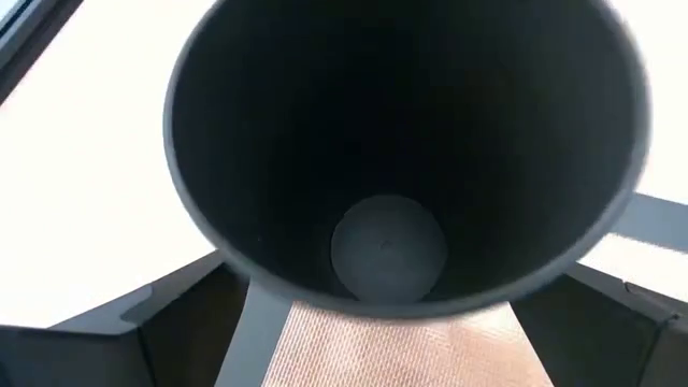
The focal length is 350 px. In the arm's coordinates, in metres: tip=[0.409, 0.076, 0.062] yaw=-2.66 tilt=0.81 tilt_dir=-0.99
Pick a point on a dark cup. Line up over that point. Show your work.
Dark cup: pixel (406, 135)
Where the gripper would land: (383, 292)
Gap right in the picture ≈ 0.012 m
Gap up in the picture ≈ 0.045 m
Picture right, in the arm's axes = (cos(yaw), sin(yaw)) = (cos(-2.66), sin(-2.66)) = (-0.886, -0.463)
Picture up, in the arm's axes = (-sin(yaw), cos(yaw)) = (0.463, -0.886)
Move = gap right * picture right + gap up * picture up = 0.012 * (-0.886, -0.463) + 0.045 * (0.463, -0.886) = (0.010, -0.045) m
Target = tip + move = (0.409, 0.076) + (0.010, -0.045) = (0.419, 0.031) m
Distance to move = sqrt(0.010^2 + (-0.045)^2) = 0.046 m
Lined up already (within 0.02 m)? 0.046 >= 0.02, so no
